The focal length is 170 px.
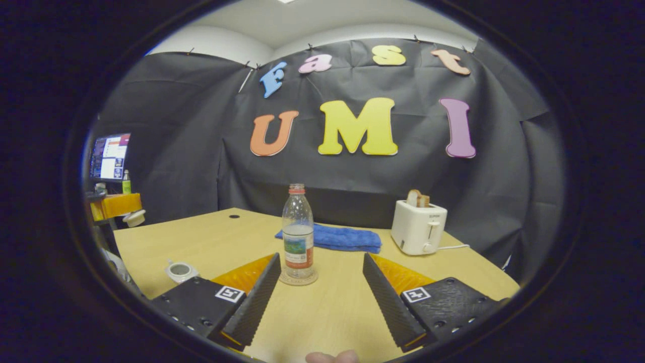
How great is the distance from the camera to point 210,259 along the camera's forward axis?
0.314 meters

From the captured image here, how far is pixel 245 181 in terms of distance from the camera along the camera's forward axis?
0.942 meters

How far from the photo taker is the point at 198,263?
27.6 centimetres

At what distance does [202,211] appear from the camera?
92.7cm

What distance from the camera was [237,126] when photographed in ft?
3.427

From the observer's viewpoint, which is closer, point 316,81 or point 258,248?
point 258,248

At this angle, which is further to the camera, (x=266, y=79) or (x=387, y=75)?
(x=266, y=79)

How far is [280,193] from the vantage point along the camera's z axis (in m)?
0.840

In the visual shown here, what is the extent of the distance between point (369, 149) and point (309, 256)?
544 millimetres

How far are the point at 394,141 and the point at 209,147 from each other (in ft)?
4.029

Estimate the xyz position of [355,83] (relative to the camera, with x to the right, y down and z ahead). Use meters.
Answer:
(0.170, -0.629, 0.706)

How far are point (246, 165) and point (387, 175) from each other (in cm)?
83.0

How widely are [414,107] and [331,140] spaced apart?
445 mm

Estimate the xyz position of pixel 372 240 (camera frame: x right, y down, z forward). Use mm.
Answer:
(165, 210, 498)

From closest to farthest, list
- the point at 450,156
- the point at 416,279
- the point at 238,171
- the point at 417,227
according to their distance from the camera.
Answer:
the point at 416,279
the point at 417,227
the point at 450,156
the point at 238,171

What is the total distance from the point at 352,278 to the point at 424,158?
0.557 metres

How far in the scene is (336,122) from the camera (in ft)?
2.399

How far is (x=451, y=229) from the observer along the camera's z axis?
1.724ft

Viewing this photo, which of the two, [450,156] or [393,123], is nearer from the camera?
[450,156]

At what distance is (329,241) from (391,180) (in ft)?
1.207

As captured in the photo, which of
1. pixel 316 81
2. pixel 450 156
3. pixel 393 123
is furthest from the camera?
pixel 316 81

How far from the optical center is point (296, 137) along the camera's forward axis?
82.4 centimetres

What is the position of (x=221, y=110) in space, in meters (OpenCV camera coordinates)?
(-0.861, -0.712, 1.012)
